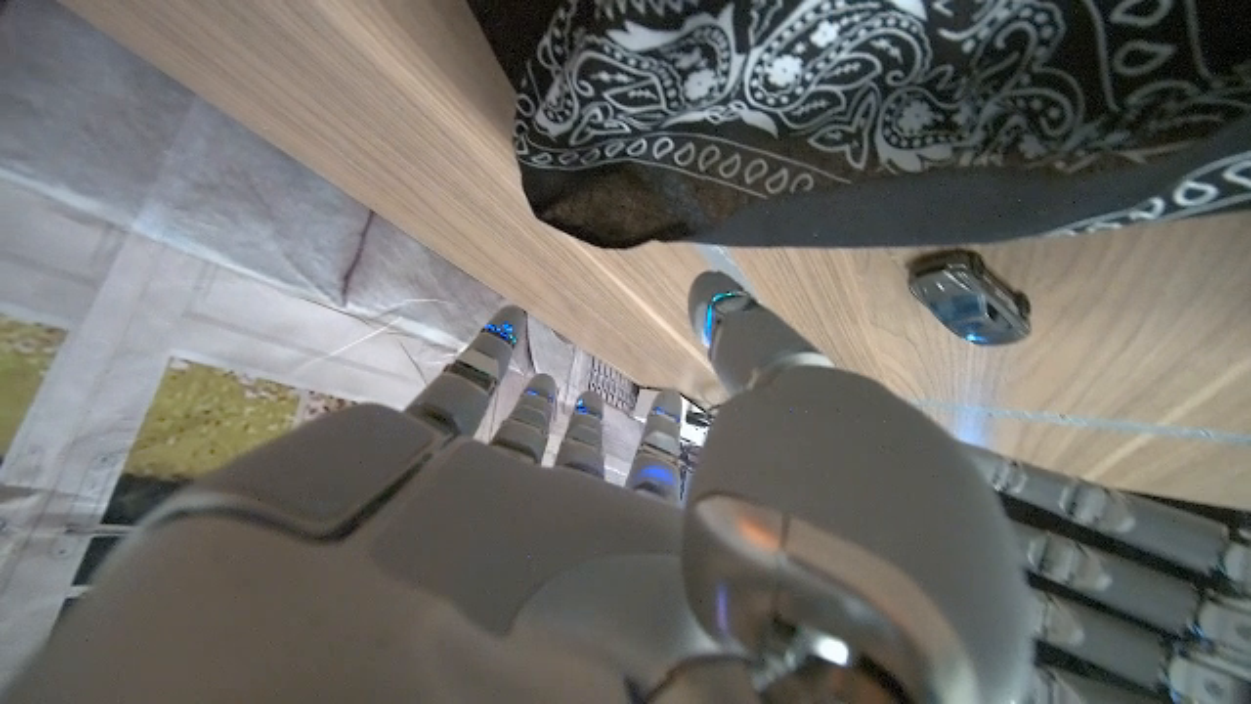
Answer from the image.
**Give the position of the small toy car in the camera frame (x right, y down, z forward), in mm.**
[162, -34, 215]

